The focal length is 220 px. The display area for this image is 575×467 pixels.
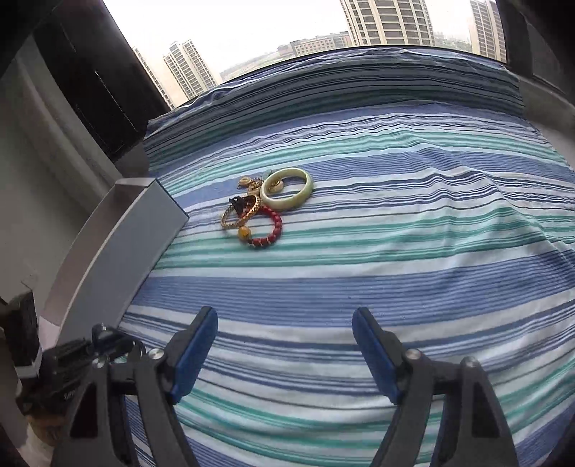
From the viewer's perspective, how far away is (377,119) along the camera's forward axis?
1.174ft

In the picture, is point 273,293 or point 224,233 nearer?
point 273,293

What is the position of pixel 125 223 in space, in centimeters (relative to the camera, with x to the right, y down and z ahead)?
(-24.3, -3.8, 27.3)

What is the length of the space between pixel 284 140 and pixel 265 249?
26.6 centimetres

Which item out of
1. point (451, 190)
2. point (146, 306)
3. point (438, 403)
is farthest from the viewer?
point (146, 306)

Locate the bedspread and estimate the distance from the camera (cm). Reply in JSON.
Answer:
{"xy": [395, 252], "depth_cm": 20.6}

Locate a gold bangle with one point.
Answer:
[240,215]

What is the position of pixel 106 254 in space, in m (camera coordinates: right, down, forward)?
(-0.269, 0.008, 0.256)

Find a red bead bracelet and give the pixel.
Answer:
(267, 231)

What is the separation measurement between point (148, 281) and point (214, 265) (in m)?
0.142

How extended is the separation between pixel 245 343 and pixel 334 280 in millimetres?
111

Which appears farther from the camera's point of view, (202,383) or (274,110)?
(274,110)

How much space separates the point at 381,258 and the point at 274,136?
0.366 metres

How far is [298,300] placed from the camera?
21.6cm

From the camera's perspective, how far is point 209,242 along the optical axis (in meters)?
0.314

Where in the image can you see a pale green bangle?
(288, 188)

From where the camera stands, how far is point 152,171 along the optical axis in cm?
63.5

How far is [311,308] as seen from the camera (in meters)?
0.206

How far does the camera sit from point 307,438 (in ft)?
0.442

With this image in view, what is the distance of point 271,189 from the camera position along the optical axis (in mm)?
321

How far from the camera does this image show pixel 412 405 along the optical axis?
0.150 feet
